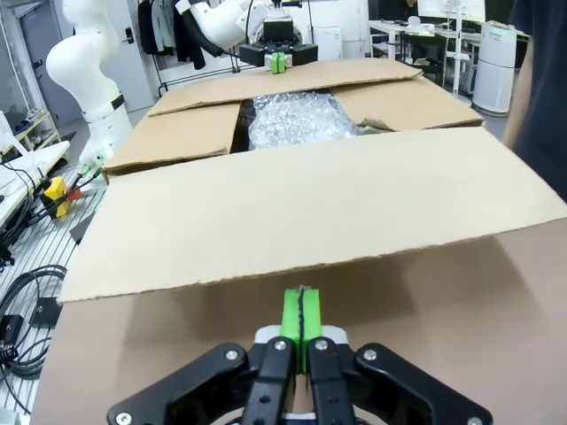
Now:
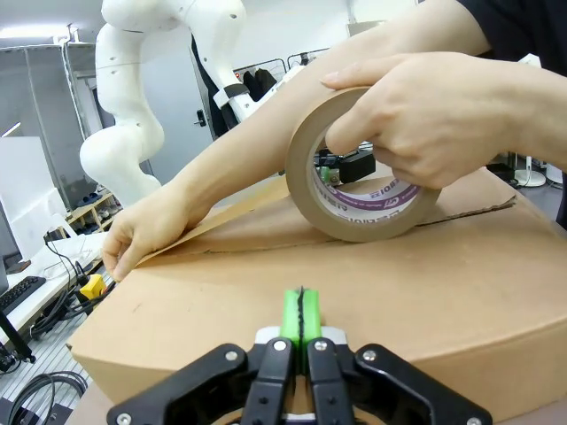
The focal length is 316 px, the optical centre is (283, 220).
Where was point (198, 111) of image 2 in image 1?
[127, 28]
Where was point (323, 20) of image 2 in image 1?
out of view
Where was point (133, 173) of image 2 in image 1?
[96, 77]
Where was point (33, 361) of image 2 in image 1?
[12, 263]
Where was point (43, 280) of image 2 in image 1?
[2, 197]
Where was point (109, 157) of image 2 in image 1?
[76, 61]
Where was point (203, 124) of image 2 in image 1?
[131, 41]
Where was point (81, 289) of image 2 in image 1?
[46, 192]
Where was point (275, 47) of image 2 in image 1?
out of view
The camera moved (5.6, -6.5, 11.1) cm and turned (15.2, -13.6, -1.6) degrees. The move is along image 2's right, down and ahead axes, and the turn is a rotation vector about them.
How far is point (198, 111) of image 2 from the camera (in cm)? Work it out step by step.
Same point in image 1: (127, 28)
Lens distortion: too large to triangulate
Estimated depth ≈ 357.5 cm
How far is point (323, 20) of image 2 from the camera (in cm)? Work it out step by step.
Same point in image 1: out of view, so can't triangulate
Estimated depth ≈ 318.2 cm
